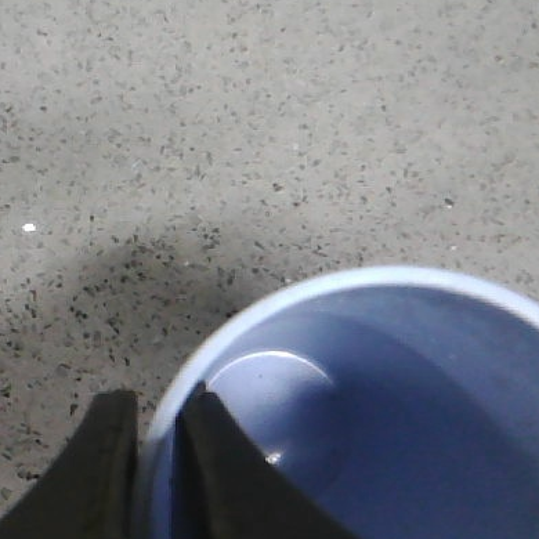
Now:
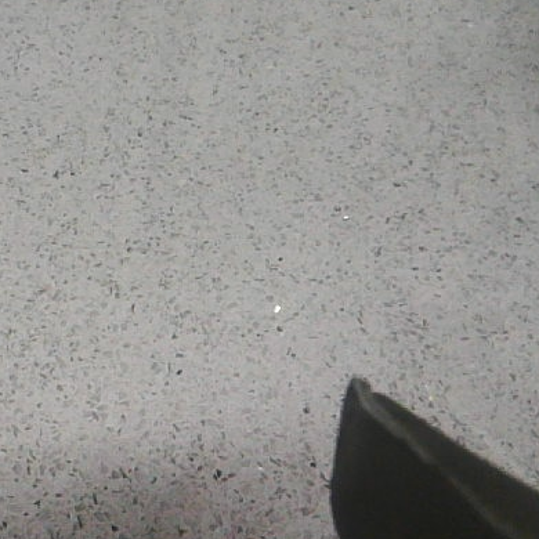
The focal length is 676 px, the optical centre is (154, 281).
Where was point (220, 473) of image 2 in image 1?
out of view
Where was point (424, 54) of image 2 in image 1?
hidden
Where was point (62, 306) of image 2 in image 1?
out of view
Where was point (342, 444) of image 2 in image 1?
on the gripper
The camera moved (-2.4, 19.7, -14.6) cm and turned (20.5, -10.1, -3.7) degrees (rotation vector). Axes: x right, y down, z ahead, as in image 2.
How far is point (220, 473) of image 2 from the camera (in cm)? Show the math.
In image 1: out of view, so can't triangulate
Estimated depth ≈ 23.3 cm
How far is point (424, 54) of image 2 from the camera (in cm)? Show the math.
In image 1: hidden, so can't triangulate
Estimated depth ≈ 34.6 cm
